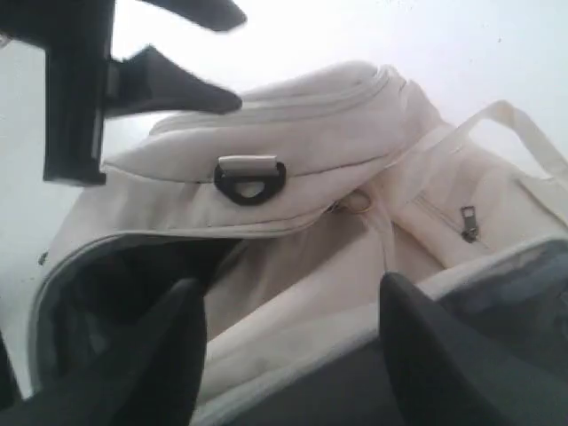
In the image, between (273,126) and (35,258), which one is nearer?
(273,126)

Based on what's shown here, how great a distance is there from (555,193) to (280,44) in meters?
0.410

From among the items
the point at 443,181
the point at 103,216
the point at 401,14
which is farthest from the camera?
the point at 401,14

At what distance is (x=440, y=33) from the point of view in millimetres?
579

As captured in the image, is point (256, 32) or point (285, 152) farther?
point (256, 32)

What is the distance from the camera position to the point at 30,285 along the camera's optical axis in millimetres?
482

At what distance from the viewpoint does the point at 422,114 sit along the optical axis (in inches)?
16.36

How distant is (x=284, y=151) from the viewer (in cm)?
30.9

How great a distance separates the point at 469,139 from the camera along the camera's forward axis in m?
0.425

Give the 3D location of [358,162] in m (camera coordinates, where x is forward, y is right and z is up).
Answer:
(0.325, 0.056, 0.024)

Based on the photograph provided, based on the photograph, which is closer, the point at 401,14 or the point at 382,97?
the point at 382,97

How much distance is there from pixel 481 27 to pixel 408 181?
1.024ft

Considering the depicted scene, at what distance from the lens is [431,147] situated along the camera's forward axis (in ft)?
1.290

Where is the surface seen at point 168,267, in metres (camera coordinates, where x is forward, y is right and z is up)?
(0.330, -0.087, -0.055)

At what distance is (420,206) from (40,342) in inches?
12.08

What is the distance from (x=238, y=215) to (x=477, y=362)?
0.236 m

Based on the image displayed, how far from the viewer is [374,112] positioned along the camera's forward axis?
1.063ft

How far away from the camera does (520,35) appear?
548 millimetres

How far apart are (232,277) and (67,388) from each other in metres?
0.272

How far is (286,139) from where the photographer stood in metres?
0.308

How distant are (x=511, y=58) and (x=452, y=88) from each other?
83 millimetres

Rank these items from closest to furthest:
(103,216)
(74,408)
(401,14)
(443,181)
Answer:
(74,408), (103,216), (443,181), (401,14)

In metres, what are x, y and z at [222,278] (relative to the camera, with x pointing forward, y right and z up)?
(0.344, -0.048, -0.065)
